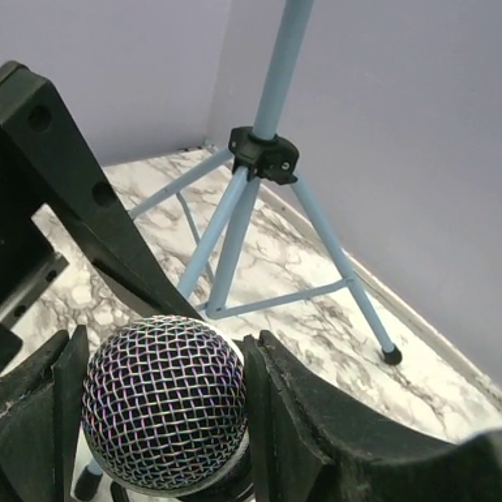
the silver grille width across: 2.9 cm.
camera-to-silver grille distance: 11.7 cm.
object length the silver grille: 4.6 cm.
